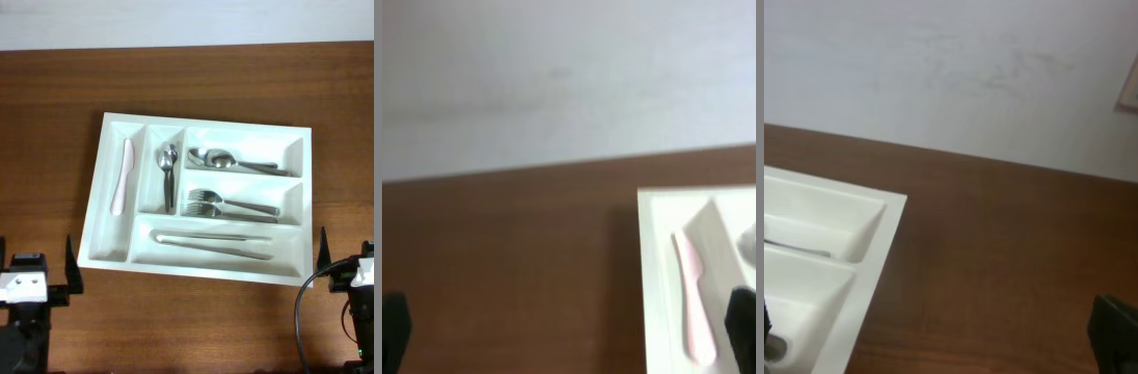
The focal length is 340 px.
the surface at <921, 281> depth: 338 mm
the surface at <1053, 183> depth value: 597 mm
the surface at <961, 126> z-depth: 605 mm
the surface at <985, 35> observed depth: 534 mm
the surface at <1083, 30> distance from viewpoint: 539 mm
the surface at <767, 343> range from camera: 244 mm
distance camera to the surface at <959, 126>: 605 mm
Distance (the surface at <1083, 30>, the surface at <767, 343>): 581 mm
